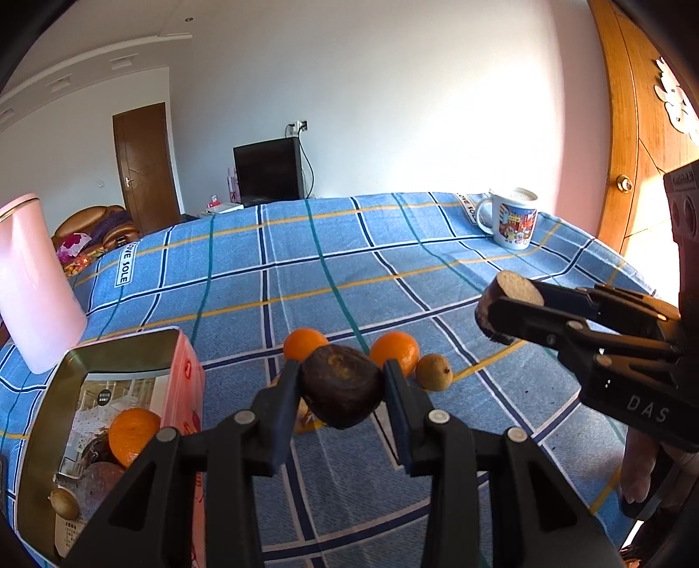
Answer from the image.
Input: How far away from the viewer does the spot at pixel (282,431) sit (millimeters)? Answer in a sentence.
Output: That's 78 millimetres.
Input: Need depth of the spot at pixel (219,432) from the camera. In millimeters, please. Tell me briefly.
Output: Maybe 68 millimetres.
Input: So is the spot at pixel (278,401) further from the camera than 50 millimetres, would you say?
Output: yep
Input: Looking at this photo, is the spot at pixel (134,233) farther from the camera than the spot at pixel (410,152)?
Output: yep
